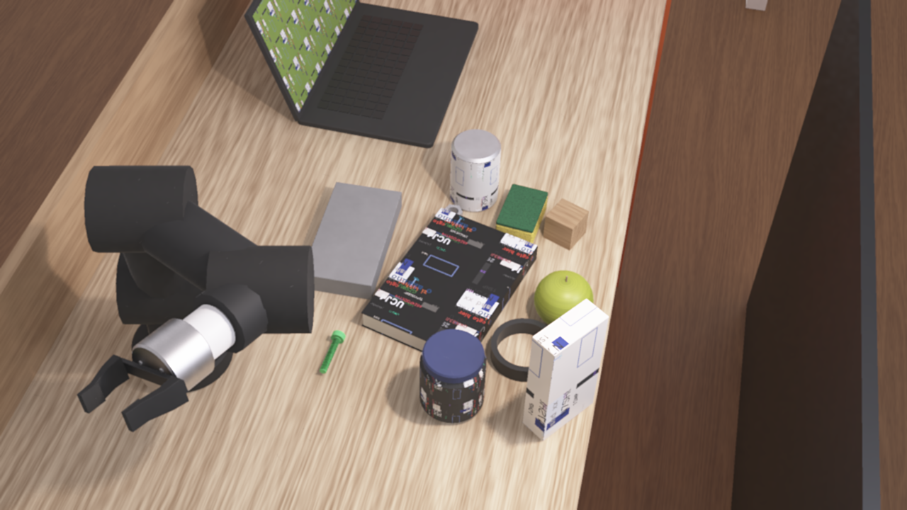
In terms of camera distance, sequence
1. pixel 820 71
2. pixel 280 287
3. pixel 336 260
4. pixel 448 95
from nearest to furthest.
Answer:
pixel 280 287, pixel 336 260, pixel 448 95, pixel 820 71

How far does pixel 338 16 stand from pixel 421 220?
48.0cm

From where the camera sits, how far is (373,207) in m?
1.81

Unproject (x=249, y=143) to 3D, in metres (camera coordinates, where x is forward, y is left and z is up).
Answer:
(1.942, 0.328, 0.180)

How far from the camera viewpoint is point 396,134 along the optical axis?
76.66 inches

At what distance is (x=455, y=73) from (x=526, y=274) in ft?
1.50

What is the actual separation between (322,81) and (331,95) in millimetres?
41

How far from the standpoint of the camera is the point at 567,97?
2038 mm

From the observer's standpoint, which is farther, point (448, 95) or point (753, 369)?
point (753, 369)

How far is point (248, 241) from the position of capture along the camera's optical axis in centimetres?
136.3

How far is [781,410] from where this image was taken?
211.0 centimetres

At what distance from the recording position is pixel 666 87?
3.48 m

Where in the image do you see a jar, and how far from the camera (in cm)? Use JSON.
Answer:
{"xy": [452, 376], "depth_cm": 151.1}

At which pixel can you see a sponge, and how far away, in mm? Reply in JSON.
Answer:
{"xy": [522, 212], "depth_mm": 1799}

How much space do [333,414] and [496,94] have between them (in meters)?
0.70

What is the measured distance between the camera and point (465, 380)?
1.52m

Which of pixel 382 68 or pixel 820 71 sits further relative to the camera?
pixel 820 71

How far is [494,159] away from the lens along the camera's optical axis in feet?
5.83

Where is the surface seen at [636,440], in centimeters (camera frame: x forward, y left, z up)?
(265.2, -40.3, -40.7)
